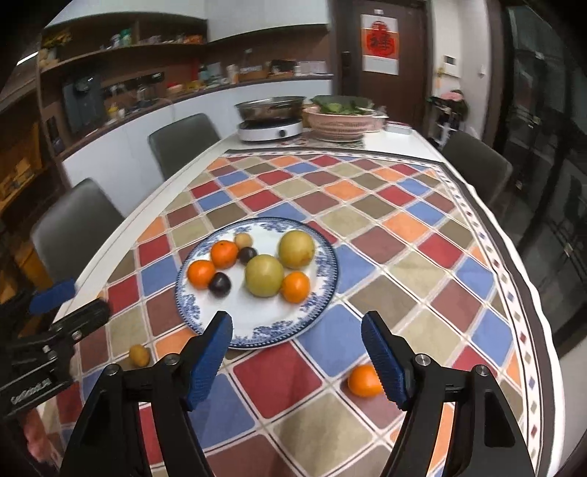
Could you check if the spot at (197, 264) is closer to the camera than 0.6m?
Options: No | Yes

Yes

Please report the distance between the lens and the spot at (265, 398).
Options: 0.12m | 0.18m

0.18m

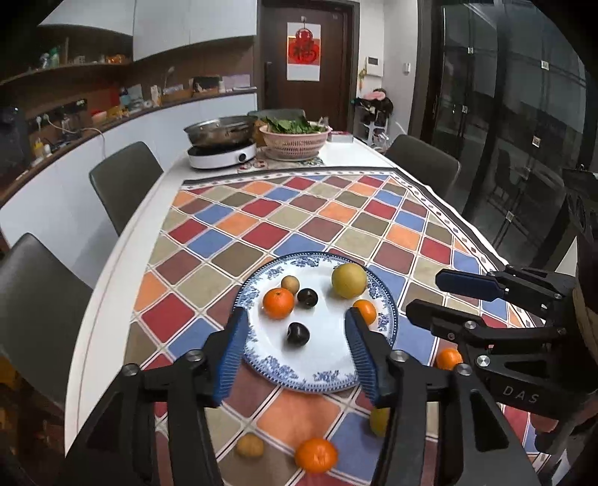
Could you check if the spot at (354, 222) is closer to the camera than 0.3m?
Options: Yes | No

No

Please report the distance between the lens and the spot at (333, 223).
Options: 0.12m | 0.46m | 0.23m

0.46m

